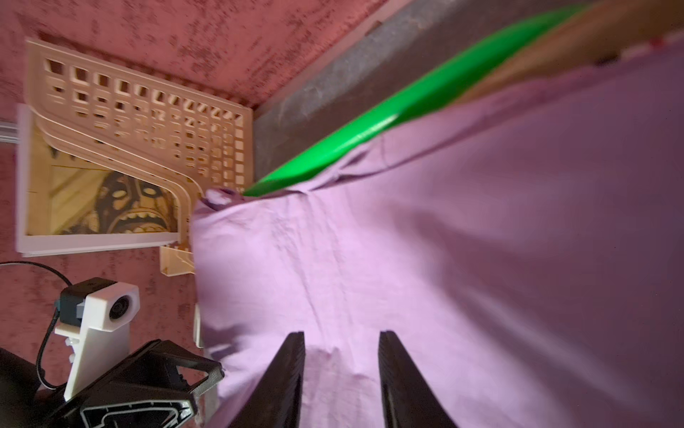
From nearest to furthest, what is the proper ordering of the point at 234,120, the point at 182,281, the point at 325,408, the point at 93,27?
1. the point at 325,408
2. the point at 93,27
3. the point at 234,120
4. the point at 182,281

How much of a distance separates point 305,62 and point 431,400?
0.429 meters

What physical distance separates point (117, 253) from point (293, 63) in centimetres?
62.6

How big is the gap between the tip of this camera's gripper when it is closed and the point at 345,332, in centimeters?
7.9

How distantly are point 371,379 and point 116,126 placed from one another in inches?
17.29

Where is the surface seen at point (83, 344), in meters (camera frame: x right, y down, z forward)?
(-0.217, 0.106, 0.204)

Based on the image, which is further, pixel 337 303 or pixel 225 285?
pixel 225 285

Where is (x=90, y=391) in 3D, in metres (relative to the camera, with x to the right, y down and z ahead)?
(-0.209, 0.141, 0.202)

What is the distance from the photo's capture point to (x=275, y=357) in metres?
0.080

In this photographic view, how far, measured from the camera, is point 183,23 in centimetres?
29.9

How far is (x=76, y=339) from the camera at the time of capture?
0.688 feet

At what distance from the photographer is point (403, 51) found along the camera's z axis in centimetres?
24.5

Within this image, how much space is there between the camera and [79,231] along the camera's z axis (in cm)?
44.7

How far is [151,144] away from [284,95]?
0.729ft

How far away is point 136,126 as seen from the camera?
0.354 m

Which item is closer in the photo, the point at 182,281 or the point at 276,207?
the point at 276,207

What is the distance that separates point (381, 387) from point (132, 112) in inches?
18.04

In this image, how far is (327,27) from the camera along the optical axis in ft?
1.046

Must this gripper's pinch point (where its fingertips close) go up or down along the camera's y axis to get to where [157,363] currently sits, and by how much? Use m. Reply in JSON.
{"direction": "down", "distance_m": 0.097}

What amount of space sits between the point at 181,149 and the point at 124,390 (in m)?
0.315

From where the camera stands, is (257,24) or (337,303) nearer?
(337,303)

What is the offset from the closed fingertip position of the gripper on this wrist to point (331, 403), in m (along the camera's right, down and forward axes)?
(-0.005, 0.075, 0.073)

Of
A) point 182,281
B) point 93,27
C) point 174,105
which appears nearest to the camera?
point 93,27

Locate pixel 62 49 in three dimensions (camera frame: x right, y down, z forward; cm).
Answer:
(-35.1, -19.3, 30.4)

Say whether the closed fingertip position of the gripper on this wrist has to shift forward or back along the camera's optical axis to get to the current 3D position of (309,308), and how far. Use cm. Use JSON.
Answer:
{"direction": "forward", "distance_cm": 9.4}

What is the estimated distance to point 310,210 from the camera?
174 millimetres

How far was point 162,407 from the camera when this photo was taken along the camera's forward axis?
0.669 ft
